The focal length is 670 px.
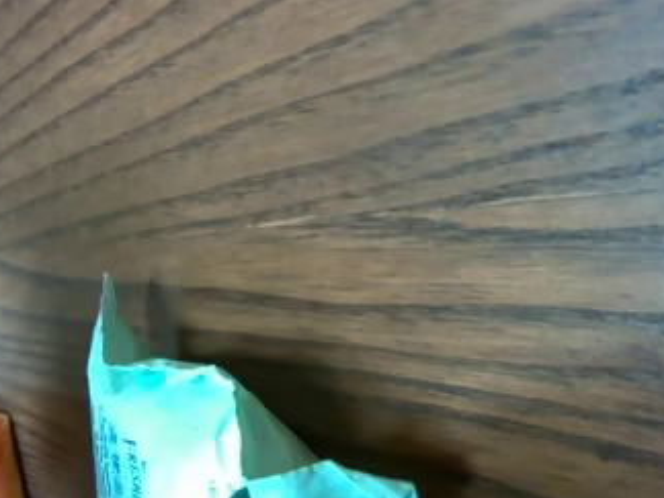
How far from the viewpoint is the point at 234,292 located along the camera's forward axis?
116 millimetres

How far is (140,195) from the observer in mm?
129

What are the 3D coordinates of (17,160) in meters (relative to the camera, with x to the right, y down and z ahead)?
(-0.076, -0.021, 0.160)

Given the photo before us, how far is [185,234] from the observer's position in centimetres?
12.2

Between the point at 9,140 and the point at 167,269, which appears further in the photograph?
the point at 9,140

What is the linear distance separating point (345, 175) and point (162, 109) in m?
0.043

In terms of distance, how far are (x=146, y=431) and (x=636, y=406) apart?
73 mm

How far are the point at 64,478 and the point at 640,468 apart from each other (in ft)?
0.498

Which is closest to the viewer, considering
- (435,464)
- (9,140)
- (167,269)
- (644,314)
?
(644,314)

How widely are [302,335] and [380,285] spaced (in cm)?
1.9

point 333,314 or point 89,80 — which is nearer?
point 333,314

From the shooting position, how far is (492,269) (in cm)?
8.3

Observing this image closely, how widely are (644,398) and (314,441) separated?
0.054 meters

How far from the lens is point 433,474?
9.4 centimetres

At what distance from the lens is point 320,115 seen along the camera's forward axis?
0.317 feet

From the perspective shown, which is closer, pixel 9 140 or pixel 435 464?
pixel 435 464

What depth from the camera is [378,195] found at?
9.3cm

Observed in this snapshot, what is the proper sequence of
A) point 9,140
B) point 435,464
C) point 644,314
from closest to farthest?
point 644,314, point 435,464, point 9,140

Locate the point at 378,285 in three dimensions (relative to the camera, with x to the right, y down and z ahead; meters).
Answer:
(0.007, 0.005, 0.095)

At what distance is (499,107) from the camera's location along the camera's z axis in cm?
7.9

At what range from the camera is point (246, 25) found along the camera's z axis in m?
0.103

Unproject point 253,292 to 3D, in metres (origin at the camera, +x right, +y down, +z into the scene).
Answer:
(-0.013, 0.007, 0.113)
